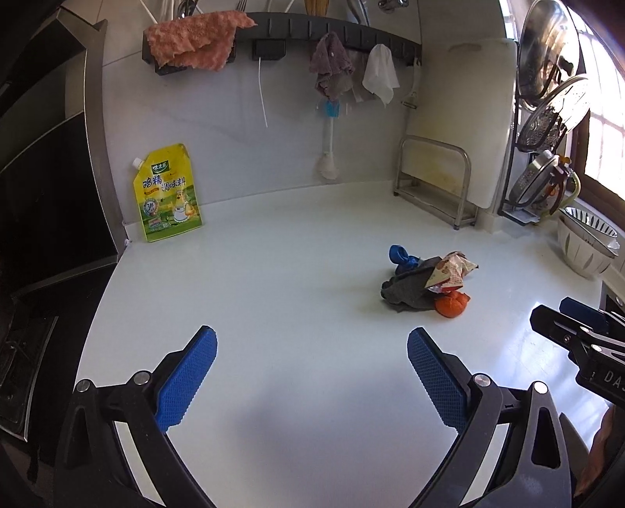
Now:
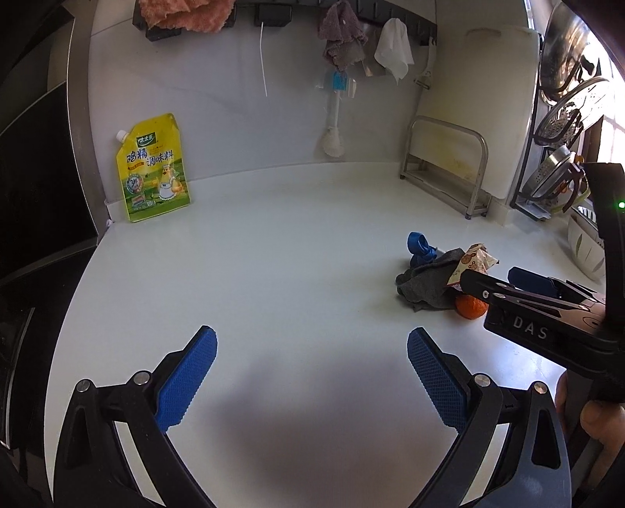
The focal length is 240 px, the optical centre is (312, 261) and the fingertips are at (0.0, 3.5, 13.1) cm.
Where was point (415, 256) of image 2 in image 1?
[398, 265]
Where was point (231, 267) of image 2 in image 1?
[239, 281]
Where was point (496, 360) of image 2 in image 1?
[476, 358]
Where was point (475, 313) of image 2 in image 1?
[453, 312]
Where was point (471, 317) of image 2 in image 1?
[450, 316]
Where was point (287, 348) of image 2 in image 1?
[287, 352]
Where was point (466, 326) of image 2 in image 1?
[446, 325]
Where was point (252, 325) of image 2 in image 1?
[255, 331]
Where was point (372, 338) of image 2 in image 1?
[359, 336]
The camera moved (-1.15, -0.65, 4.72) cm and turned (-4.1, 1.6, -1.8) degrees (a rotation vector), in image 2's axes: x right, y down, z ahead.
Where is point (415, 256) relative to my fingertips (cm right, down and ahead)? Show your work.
In image 1: (398, 265)
Lens distortion: too large to triangulate
Estimated depth ≈ 24.5 cm
Right of the camera ≈ 11.2 cm
Down from the camera ≈ -0.6 cm
From the fingertips = (right, down, depth) − fingertips = (11.2, -0.6, 24.5) − (0.0, 3.5, 13.1) = (11.2, -4.1, 11.4) cm
Between the fingers? no
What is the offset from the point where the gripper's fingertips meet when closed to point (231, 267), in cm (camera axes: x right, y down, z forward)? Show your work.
In image 1: (239, 281)
Lens distortion: small
Without the rotation = (239, 281) rotated by (4.1, -1.6, 1.8) degrees = (232, 261)
Parallax in y = 261 − 267 = -6 px, too small to triangulate
Estimated depth ≈ 26.1 cm
Right of the camera ≈ -9.2 cm
Down from the camera ≈ 0.7 cm
From the fingertips = (right, down, depth) − fingertips = (-9.2, 0.7, 26.1) − (0.0, 3.5, 13.1) = (-9.2, -2.8, 13.0) cm
Between the fingers? no
